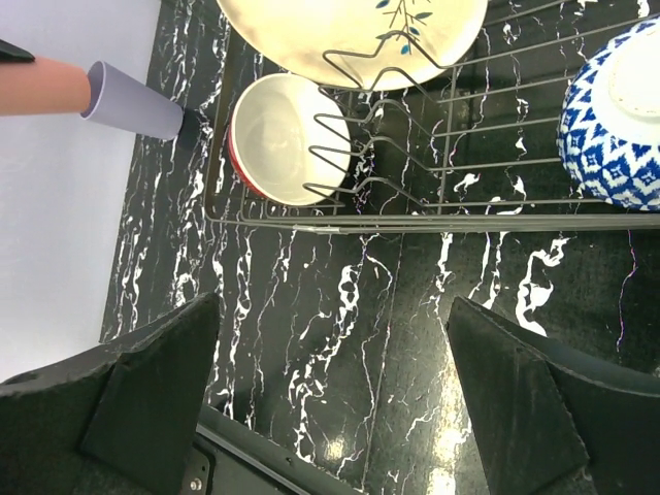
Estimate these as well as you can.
The red bowl at (273, 134) to the blue-and-white bowl at (614, 113), how far? 26.1cm or so.
depth check: the blue-and-white bowl at (614, 113) vs the red bowl at (273, 134), which is farther That's the red bowl.
How far from the camera would you say the spot at (599, 80) is? That's 22.4cm.
Which is closer to where the photo was taken from, the spot at (39, 335) or the spot at (407, 274)? Should be the spot at (407, 274).
At what distance from the camera does the spot at (489, 177) appear? About 32.9cm from the camera.
What's the camera depth reading for the spot at (143, 422)? That's 9.2cm.
For this image, determine the depth of the plate at (351, 31). Looks like 33.1cm.
How long would a straight line from the spot at (407, 274) to the plate at (351, 31) be? My estimate is 21.2cm.
